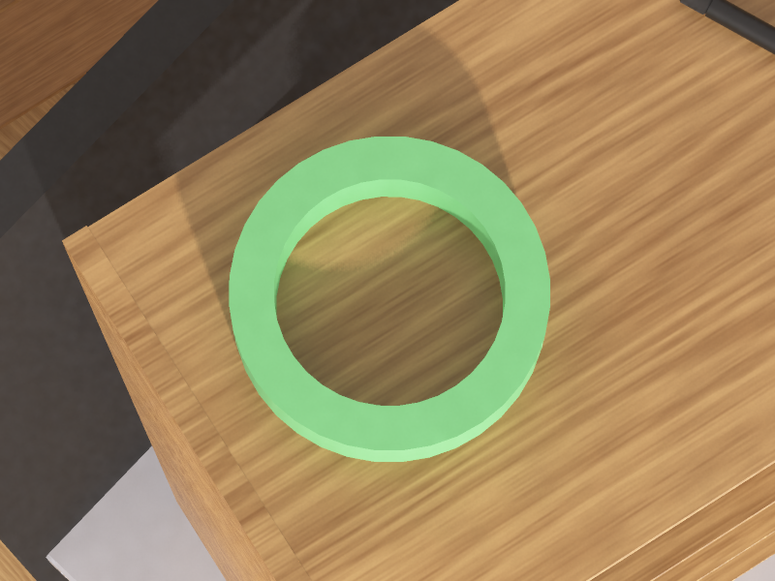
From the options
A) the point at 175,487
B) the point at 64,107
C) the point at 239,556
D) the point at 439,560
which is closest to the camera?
the point at 439,560

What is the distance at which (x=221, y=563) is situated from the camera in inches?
61.11

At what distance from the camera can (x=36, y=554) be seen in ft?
5.38

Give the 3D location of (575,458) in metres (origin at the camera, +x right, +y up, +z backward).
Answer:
(0.062, -0.056, -1.060)

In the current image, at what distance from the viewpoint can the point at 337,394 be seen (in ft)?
3.41

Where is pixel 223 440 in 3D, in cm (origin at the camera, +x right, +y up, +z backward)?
(-5.5, -5.0, -106.1)

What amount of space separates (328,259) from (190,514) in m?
0.51

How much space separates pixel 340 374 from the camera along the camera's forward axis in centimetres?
106.6

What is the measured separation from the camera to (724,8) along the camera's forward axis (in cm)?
108.4

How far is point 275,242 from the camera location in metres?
1.05

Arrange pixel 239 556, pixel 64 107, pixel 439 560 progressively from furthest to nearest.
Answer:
pixel 239 556 → pixel 64 107 → pixel 439 560

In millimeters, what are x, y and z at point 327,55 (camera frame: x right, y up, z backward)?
(-25, 98, -1339)

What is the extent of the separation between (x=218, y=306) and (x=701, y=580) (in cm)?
63.9

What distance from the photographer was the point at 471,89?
1087mm

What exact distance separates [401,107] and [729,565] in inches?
24.76

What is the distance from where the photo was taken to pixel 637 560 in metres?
1.25

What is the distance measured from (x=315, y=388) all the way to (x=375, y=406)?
0.80 inches

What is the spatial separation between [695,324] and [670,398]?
2.6 cm

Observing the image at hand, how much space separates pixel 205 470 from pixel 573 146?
16.6 cm

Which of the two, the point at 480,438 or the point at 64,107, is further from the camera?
the point at 64,107

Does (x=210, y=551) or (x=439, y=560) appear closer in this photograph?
(x=439, y=560)

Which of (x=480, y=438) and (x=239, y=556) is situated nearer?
(x=480, y=438)

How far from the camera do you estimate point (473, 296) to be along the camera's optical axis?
1.07m
